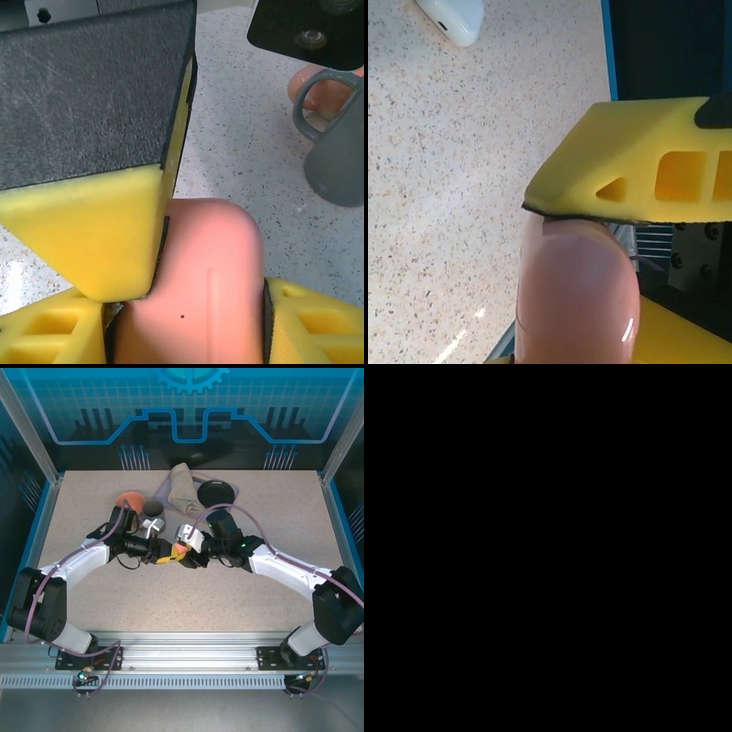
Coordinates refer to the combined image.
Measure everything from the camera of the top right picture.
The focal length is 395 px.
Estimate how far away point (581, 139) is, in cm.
9.0
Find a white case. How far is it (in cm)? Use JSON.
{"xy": [446, 16], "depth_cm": 26.3}
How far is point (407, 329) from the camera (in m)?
0.267
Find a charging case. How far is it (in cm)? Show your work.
Location: (573, 330)
Edges: (517, 332), (634, 342)
Span in the image = sqrt((634 - 517)**2 + (342 - 332)**2) = 117 px
Physical span ~ 1.9 cm
Depth = focal length * physical span / span in the image = 395 * 1.9 / 117 = 6.4 cm
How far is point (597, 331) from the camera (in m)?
0.061
